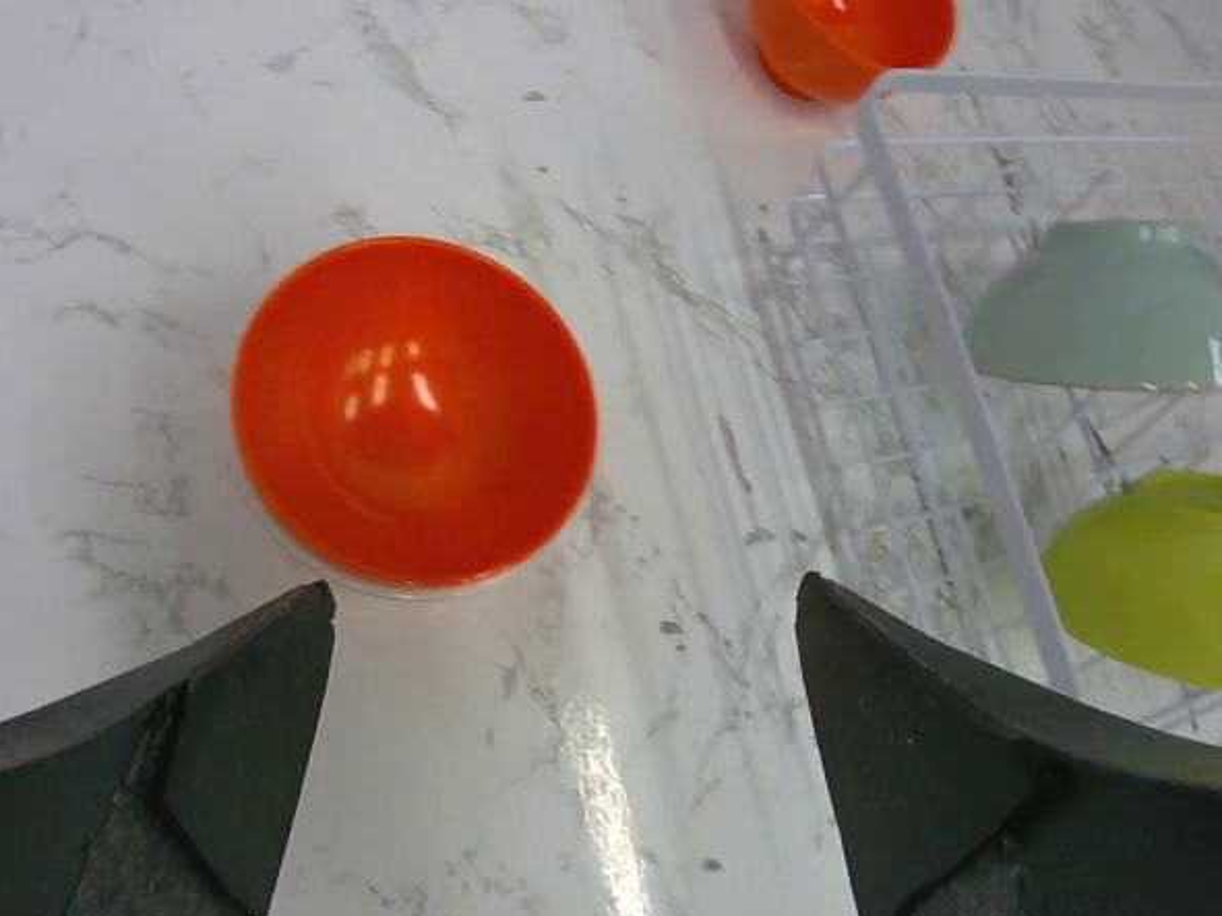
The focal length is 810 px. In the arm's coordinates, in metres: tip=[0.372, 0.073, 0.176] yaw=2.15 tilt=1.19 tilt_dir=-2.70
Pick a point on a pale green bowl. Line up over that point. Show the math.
Pale green bowl: pixel (1113, 309)
Going straight down, the gripper lands at: (425, 669)
Error right in the picture ≈ 0.241 m
Error up in the picture ≈ 0.133 m
Picture right, in the arm's axes = (cos(yaw), sin(yaw)) = (cos(2.15), sin(2.15)) = (-0.547, 0.837)
Picture up, in the arm's axes = (-sin(yaw), cos(yaw)) = (-0.837, -0.547)
Move = error right × picture right + error up × picture up = 0.241 × (-0.547, 0.837) + 0.133 × (-0.837, -0.547) = (-0.243, 0.129) m
New position = tip + move = (0.372, 0.073) + (-0.243, 0.129) = (0.129, 0.202) m
Distance to move = √((-0.243)² + 0.129²) = 0.275 m
Lined up to begin with (within 0.02 m)? 0.275 ≥ 0.02, so no
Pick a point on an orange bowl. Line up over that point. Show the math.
Orange bowl: pixel (416, 404)
Going straight down, the gripper lands at: (425, 669)
Error right in the picture ≈ -0.012 m
Error up in the picture ≈ 0.093 m
Picture right, in the arm's axes = (cos(yaw), sin(yaw)) = (cos(2.15), sin(2.15)) = (-0.547, 0.837)
Picture up, in the arm's axes = (-sin(yaw), cos(yaw)) = (-0.837, -0.547)
Move = error right × picture right + error up × picture up = -0.012 × (-0.547, 0.837) + 0.093 × (-0.837, -0.547) = (-0.071, -0.061) m
New position = tip + move = (0.372, 0.073) + (-0.071, -0.061) = (0.301, 0.012) m
Distance to move = √((-0.071)² + (-0.061)²) = 0.094 m
Lined up to begin with (within 0.02 m)? 0.094 ≥ 0.02, so no
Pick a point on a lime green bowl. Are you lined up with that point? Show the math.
Lime green bowl: pixel (1132, 563)
Going straight down, the gripper lands at: (425, 669)
Error right in the picture ≈ 0.262 m
Error up in the picture ≈ 0.040 m
Picture right, in the arm's axes = (cos(yaw), sin(yaw)) = (cos(2.15), sin(2.15)) = (-0.547, 0.837)
Picture up, in the arm's axes = (-sin(yaw), cos(yaw)) = (-0.837, -0.547)
Move = error right × picture right + error up × picture up = 0.262 × (-0.547, 0.837) + 0.040 × (-0.837, -0.547) = (-0.177, 0.197) m
New position = tip + move = (0.372, 0.073) + (-0.177, 0.197) = (0.195, 0.270) m
Distance to move = √((-0.177)² + 0.197²) = 0.265 m
Lined up (within 0.02 m)? 0.265 ≥ 0.02, so no
